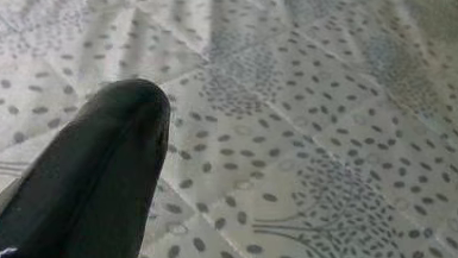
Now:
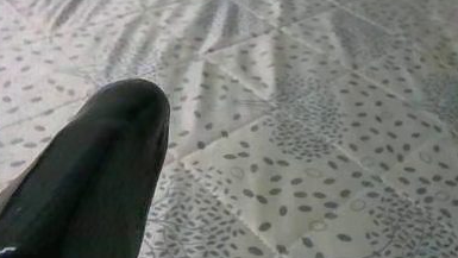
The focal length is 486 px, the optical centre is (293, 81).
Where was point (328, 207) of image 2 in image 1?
[256, 166]
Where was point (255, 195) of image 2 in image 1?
[178, 151]
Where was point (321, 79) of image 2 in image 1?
[260, 35]
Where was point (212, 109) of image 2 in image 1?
[139, 60]
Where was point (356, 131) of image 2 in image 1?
[291, 90]
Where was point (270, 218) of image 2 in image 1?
[193, 175]
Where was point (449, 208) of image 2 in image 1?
[378, 171]
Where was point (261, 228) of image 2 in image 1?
[182, 185]
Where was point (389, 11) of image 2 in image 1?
out of view
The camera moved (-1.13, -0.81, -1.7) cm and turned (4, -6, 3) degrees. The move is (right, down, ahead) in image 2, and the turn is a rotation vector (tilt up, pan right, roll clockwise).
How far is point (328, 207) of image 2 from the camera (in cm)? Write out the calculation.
Same point in image 1: (256, 166)
Lens distortion: small
Without the rotation = (256, 166) rotated by (-4, 6, -3) degrees = (312, 202)
Shift in x = 312 - 328 = -16 px
Pixels from centre = 312 - 293 = 19 px
Depth = (focal length * move right - pixels from centre * move ahead) / shift = (486 * (-1.13) - 19 * (-1.7)) / (-16) = (-549.18 - (-32.3)) / (-16) = -516.88 / (-16) = 32.3 cm
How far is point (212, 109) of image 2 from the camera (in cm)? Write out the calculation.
Same point in image 1: (139, 60)
Lens distortion: small
Without the rotation = (139, 60) rotated by (-4, 6, -3) degrees = (193, 101)
Shift in x = 193 - 212 = -19 px
Pixels from centre = 193 - 293 = -100 px
Depth = (focal length * move right - pixels from centre * move ahead) / shift = (486 * (-1.13) - (-100) * (-1.7)) / (-19) = (-549.18 - 170) / (-19) = -719.18 / (-19) = 37.9 cm
